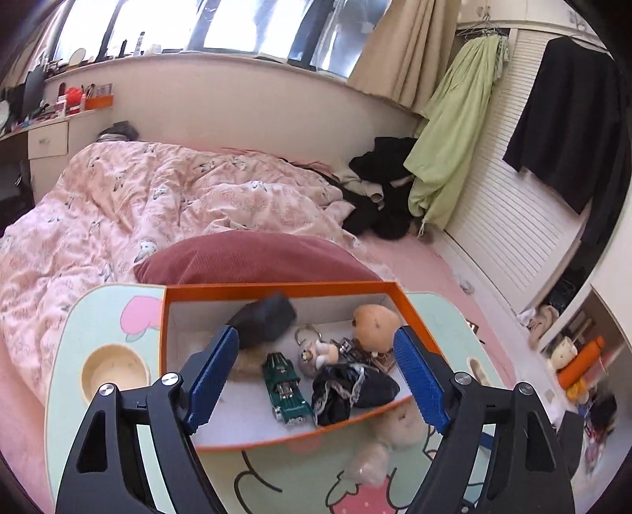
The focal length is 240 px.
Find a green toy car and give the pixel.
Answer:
(284, 389)

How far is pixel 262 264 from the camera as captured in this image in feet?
0.983

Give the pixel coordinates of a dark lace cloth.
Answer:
(350, 389)

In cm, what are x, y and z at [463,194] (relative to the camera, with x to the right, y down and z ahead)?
(65.9, -31.2, 89.8)

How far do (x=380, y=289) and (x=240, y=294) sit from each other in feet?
0.484

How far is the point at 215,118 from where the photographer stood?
3.208 feet

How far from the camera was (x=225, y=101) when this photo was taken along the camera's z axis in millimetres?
933

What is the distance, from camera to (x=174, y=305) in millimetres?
171

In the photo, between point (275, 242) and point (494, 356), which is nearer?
point (275, 242)

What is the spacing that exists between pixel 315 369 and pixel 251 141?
1209 millimetres

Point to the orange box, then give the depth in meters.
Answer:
(276, 290), 0.207 meters

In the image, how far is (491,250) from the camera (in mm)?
762

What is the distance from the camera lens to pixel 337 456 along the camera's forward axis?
0.160 meters

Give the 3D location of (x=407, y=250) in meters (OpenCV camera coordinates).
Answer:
(0.382, -0.059, 0.948)

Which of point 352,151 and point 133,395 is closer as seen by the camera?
point 133,395

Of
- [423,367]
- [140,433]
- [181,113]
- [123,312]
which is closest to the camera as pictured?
[423,367]

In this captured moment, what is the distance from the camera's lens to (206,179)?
72.7 cm

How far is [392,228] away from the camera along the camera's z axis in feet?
3.345

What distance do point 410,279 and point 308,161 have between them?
837mm

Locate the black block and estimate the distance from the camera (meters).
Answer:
(266, 319), 0.184 meters

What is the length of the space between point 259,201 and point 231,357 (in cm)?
51.6
